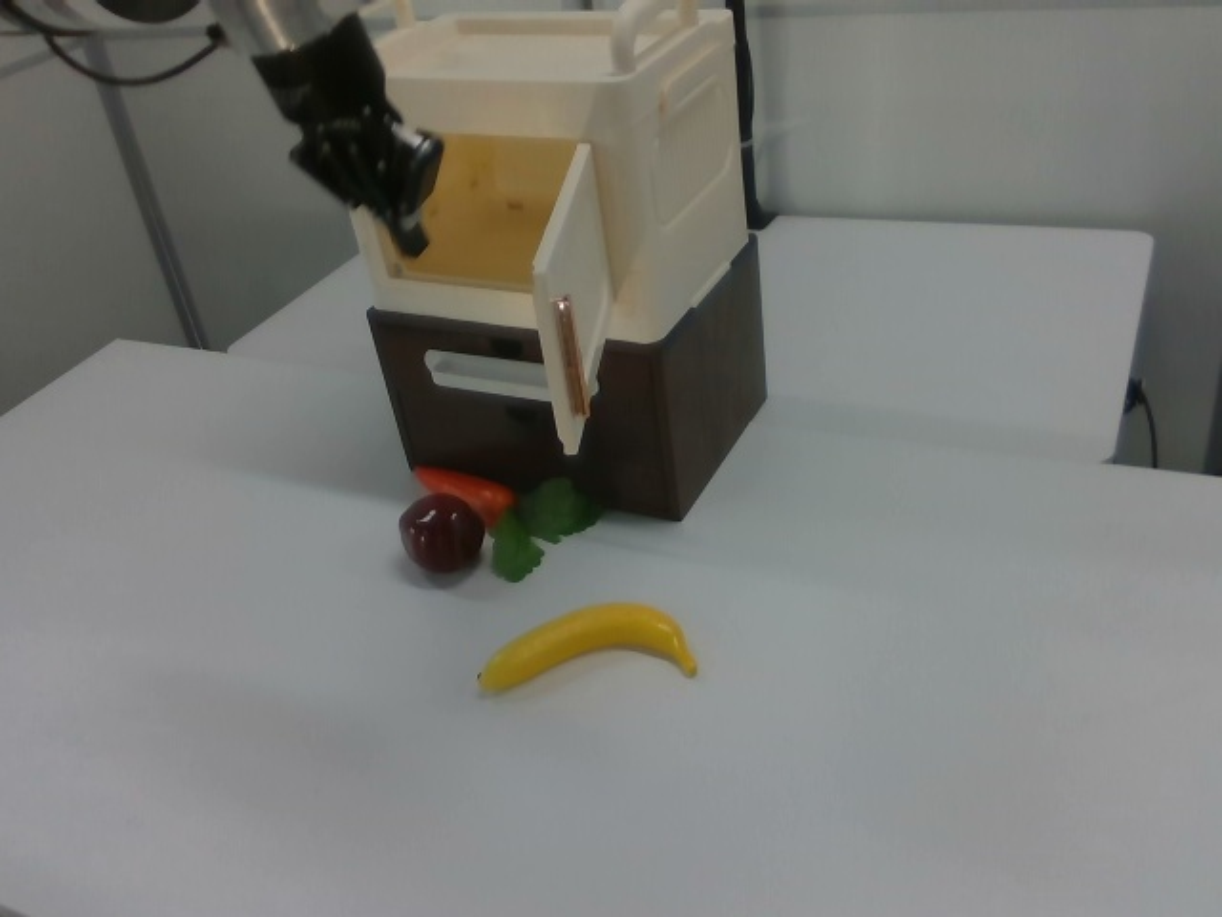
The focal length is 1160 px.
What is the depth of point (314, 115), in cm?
74.5
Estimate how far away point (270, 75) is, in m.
0.73
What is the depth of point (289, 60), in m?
0.73
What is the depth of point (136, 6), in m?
0.61
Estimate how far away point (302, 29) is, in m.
0.70
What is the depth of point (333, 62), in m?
0.73
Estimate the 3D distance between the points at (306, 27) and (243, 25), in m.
0.04
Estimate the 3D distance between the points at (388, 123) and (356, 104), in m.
0.03
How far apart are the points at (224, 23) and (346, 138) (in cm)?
10.7
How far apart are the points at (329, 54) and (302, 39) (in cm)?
1.8
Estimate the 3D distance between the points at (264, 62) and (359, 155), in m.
0.08
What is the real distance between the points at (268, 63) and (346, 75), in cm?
5.0
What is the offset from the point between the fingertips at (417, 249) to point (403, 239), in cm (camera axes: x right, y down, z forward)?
-0.6, -0.3, -2.0
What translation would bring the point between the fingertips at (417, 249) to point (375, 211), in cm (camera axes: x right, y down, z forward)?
-2.5, -2.1, -3.2
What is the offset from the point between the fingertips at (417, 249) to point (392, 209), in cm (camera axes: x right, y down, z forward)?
-1.0, -2.0, -4.3
